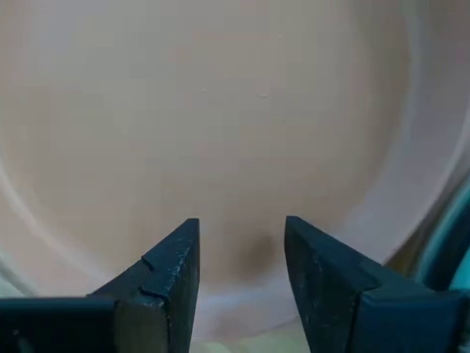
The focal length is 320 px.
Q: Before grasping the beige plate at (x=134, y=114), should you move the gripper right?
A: no
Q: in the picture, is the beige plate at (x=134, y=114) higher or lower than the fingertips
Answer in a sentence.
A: In the picture, the beige plate at (x=134, y=114) appears higher than the fingertips.
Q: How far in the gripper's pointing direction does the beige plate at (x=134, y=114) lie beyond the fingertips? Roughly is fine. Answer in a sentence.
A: Measured along the approach axis, the fingertips are short of the beige plate at (x=134, y=114) by 4 centimeters.
